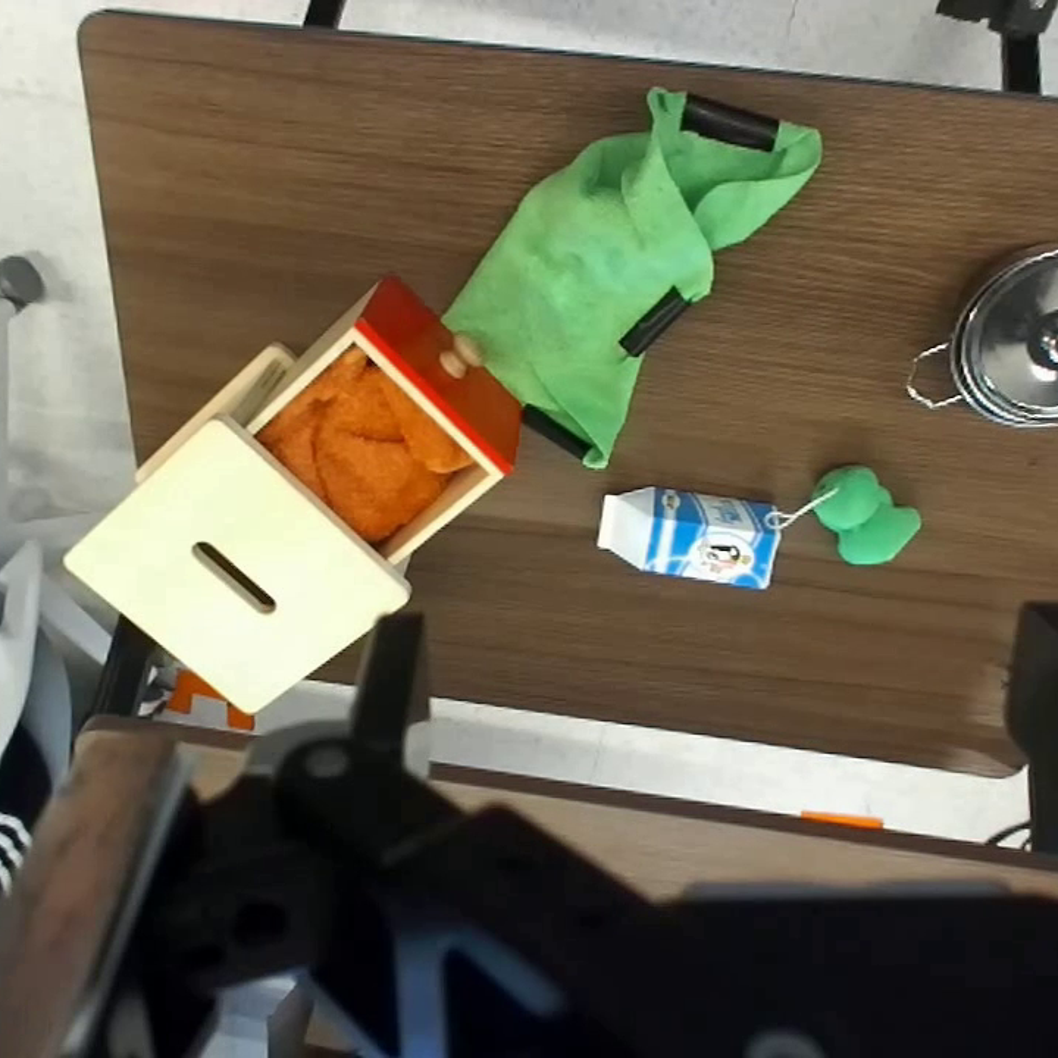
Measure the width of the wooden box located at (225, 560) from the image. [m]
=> 0.176 m
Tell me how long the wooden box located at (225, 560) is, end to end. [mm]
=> 267 mm
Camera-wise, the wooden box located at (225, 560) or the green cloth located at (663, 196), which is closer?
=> the green cloth
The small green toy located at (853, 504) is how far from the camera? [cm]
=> 65.0 cm
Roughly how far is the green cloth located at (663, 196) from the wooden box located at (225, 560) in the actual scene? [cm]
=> 33.5 cm
